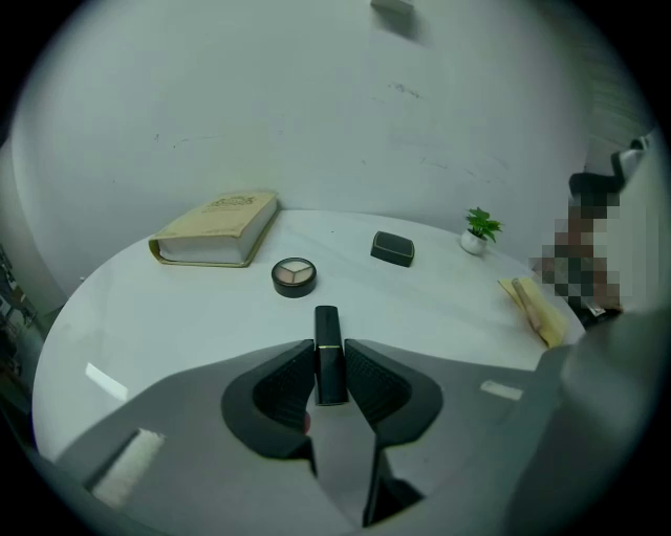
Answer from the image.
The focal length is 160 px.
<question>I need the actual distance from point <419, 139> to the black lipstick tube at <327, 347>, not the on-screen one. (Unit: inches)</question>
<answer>about 18.3 inches</answer>
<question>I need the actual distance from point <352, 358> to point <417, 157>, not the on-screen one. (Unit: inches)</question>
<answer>about 17.7 inches</answer>
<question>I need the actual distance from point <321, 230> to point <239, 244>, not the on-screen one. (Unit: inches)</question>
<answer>about 6.2 inches</answer>
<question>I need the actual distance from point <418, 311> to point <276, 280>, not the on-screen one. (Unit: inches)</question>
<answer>about 6.4 inches</answer>
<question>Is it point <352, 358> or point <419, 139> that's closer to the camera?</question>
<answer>point <352, 358></answer>
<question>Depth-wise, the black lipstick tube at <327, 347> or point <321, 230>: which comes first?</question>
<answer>the black lipstick tube at <327, 347></answer>
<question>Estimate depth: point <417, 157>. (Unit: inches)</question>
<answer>about 12.6 inches</answer>
